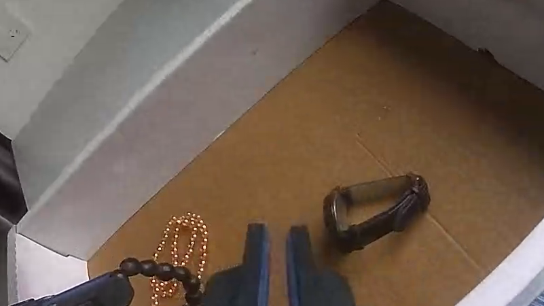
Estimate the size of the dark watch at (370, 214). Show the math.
True span ≈ 7.0 cm
Opposite edges: (324, 223), (429, 203)
Span in the image = √((429 - 324)² + (223 - 203)²) = 107 px
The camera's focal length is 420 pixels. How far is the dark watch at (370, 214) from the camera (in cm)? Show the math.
Distance from the camera = focal length · true span / span in the image = 420 · 7.0 / 107 = 27.5 cm
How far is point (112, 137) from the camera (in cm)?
36.2
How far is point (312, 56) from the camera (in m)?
0.417
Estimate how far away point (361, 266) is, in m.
0.273
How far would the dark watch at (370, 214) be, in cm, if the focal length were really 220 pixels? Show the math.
Distance from the camera = focal length · true span / span in the image = 220 · 7.0 / 107 = 14.4 cm
